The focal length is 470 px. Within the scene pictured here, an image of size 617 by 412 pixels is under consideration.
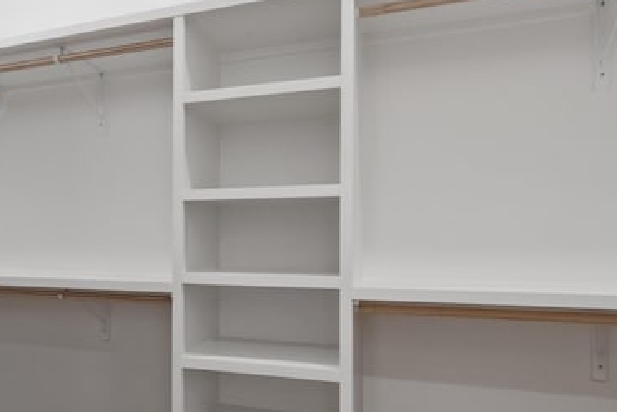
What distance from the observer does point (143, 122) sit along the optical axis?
6.94 ft

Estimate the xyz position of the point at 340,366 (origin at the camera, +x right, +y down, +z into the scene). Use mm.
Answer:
(95, 514, 1475)

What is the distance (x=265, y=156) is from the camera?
1966 mm

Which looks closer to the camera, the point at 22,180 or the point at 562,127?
the point at 562,127

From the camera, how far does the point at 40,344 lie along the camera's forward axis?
215 cm

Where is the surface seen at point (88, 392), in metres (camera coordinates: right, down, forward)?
(-1.05, 0.89, 2.07)

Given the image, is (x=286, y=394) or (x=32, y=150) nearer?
(x=286, y=394)

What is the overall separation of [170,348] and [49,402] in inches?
28.9

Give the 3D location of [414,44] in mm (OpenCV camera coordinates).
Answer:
(380, -591, 1885)

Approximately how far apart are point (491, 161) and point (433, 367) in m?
0.78

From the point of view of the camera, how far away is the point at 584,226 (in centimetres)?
171

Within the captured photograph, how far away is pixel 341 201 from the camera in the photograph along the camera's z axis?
1.52 meters

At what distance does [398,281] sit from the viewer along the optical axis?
1.79 meters

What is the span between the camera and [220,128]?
2021mm

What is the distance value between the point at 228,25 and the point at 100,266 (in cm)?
120

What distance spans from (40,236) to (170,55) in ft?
3.57

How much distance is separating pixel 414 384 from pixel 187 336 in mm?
874

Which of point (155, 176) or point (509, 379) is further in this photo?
point (155, 176)

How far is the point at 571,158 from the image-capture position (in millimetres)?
1750

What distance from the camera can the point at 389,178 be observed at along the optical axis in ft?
6.10

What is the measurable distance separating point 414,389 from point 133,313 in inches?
49.3
